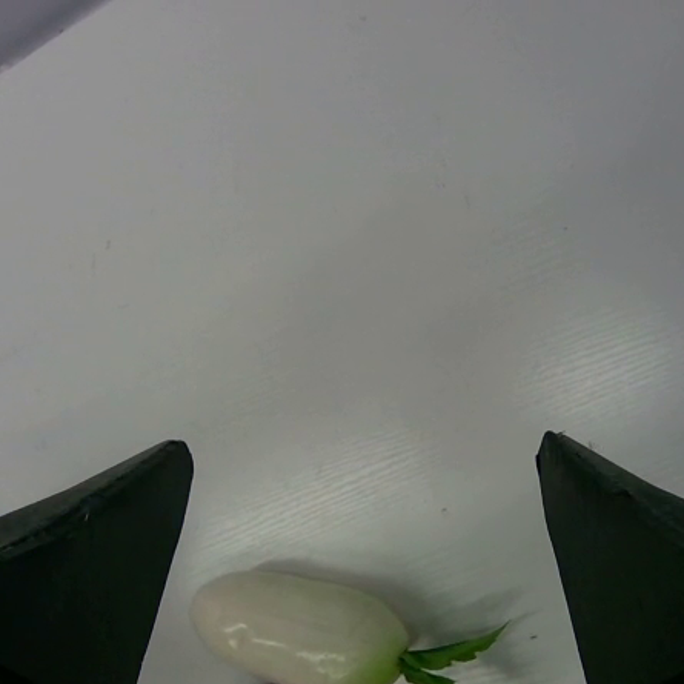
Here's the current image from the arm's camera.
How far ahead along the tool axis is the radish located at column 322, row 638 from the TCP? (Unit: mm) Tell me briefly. Roughly 15 millimeters ahead of the tips.
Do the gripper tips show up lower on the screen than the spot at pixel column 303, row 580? No.
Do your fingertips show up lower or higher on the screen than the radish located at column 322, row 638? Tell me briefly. In the image, the fingertips appear higher than the radish located at column 322, row 638.
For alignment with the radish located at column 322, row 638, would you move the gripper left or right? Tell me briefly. Left, I think.
